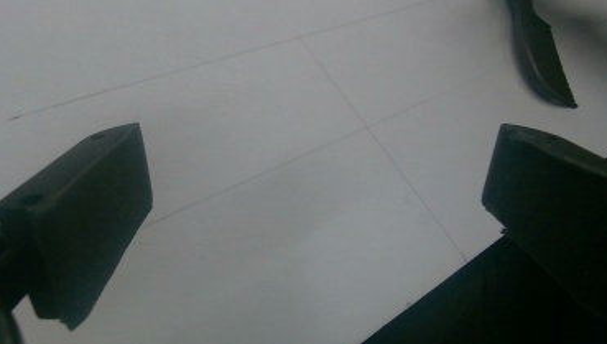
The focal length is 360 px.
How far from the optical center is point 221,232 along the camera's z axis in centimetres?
19.5

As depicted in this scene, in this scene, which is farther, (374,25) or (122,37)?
(374,25)

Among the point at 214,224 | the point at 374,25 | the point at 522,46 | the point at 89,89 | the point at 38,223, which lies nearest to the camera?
the point at 38,223

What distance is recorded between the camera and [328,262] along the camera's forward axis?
201mm

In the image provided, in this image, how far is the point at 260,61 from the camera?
25.8 centimetres

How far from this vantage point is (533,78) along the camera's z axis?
0.321 metres

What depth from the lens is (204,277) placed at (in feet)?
0.597

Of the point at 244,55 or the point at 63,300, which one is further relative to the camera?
the point at 244,55

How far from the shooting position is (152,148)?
208 mm

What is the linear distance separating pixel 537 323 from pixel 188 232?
207mm

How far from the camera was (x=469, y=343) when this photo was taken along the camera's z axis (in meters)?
0.197

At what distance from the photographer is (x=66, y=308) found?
0.198 feet

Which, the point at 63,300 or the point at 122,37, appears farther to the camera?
the point at 122,37

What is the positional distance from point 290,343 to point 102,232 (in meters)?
0.134

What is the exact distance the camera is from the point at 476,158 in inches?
10.31

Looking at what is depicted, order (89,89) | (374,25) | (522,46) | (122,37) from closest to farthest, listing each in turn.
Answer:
1. (89,89)
2. (122,37)
3. (374,25)
4. (522,46)

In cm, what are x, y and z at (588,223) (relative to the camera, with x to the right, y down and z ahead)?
(5.5, 1.0, 7.0)

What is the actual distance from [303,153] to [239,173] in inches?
1.73

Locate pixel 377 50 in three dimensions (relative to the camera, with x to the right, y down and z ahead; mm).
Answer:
(60, -100, 293)

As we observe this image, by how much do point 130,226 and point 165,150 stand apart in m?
0.139

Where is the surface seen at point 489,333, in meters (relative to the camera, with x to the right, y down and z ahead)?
(0.104, 0.091, 0.202)

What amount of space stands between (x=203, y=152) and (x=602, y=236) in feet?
0.620

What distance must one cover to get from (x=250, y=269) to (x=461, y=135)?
18.4 cm
